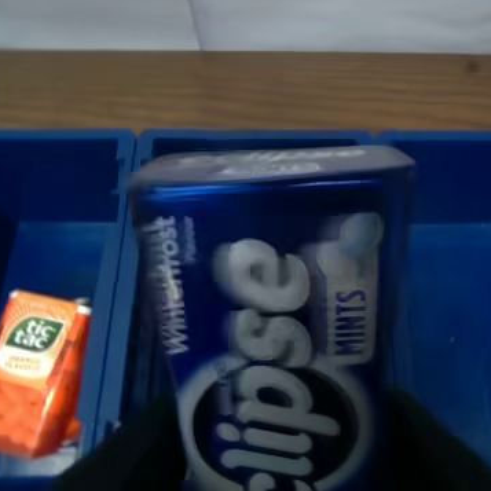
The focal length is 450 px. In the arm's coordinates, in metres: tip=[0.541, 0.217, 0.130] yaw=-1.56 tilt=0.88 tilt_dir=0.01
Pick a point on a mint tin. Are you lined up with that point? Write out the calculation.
Mint tin: at (266, 312)
Going straight down, the gripper lands at: (293, 385)
Error right in the image ≈ -0.004 m
Error up in the image ≈ 0.008 m
Image right, in the arm's axes = (cos(yaw), sin(yaw)) = (cos(-1.56), sin(-1.56)) = (0.011, -1.000)
Image up, in the arm's axes = (-sin(yaw), cos(yaw)) = (1.000, 0.011)
Move = error right * image right + error up * image up = -0.004 * (0.011, -1.000) + 0.008 * (1.000, 0.011) = (0.008, 0.004) m
New position = tip + move = (0.541, 0.217) + (0.008, 0.004) = (0.549, 0.221) m
Distance to move = sqrt(0.008^2 + 0.004^2) = 0.009 m
Lined up (within 0.02 m)? 0.009 < 0.02, so yes
